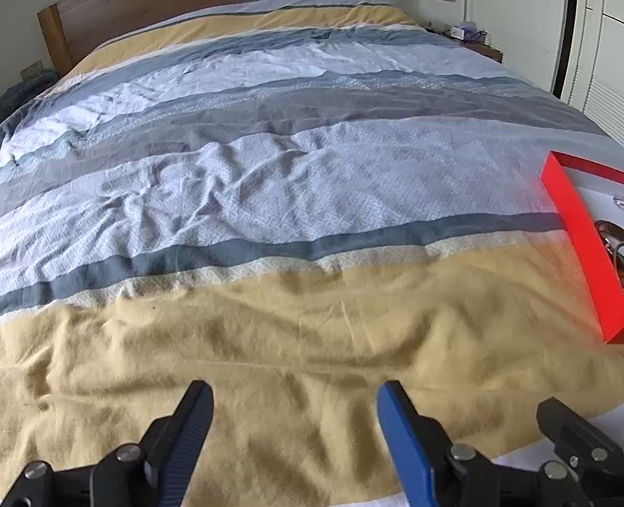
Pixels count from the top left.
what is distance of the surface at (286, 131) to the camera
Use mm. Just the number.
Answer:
385
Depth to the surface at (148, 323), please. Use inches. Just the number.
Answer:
7.8
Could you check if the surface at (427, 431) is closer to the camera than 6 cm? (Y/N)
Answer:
N.
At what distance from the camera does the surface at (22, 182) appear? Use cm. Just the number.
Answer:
40.9
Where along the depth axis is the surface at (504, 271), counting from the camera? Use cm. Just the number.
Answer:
22.4
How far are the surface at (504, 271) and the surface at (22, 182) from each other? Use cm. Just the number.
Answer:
67.5
